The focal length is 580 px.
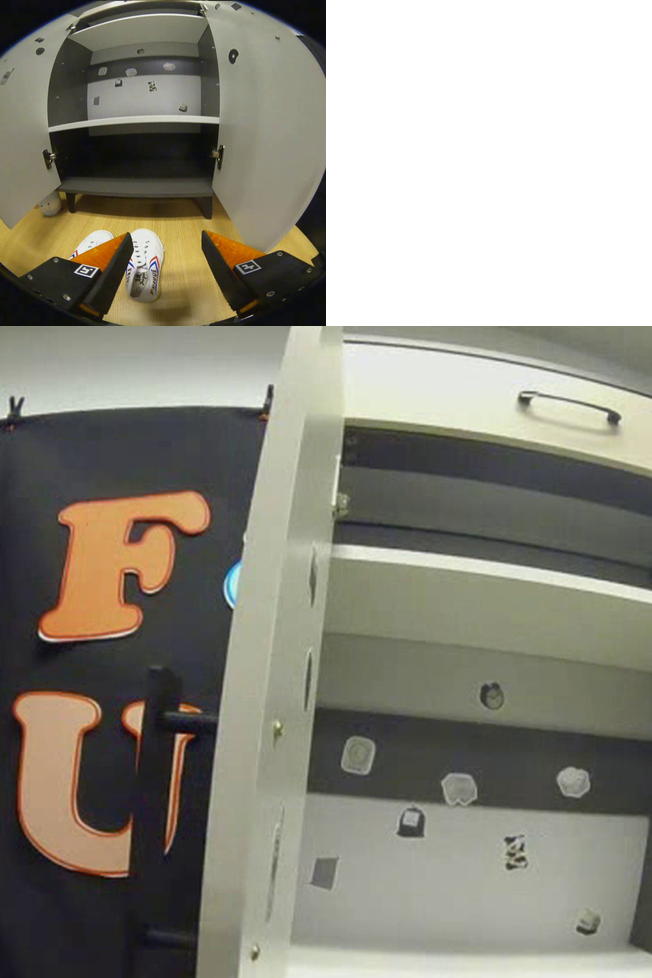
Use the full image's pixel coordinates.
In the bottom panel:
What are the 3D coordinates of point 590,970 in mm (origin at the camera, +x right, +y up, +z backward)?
(303, -384, -481)

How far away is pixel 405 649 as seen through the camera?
2.262 ft

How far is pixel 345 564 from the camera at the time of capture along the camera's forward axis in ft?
1.713

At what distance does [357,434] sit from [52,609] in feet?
2.012

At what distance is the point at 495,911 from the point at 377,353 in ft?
2.590

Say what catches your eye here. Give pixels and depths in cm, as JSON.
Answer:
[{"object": "shoe cabinet", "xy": [526, 614], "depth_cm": 58.2}]

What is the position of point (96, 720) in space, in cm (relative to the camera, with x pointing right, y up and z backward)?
(-36.0, -11.3, -82.8)

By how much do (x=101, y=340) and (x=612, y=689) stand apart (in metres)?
1.568

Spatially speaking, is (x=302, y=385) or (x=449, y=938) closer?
(x=302, y=385)

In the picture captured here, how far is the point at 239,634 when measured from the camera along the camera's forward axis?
19.3 cm

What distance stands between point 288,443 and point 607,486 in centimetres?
54.0

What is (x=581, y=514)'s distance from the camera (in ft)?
2.230

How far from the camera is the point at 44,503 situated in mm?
982

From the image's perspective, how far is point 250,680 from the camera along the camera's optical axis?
0.616ft

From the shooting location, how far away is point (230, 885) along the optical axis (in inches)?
6.52

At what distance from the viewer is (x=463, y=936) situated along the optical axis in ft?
1.911

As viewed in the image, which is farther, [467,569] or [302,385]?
[467,569]

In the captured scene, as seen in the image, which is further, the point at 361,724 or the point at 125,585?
the point at 125,585
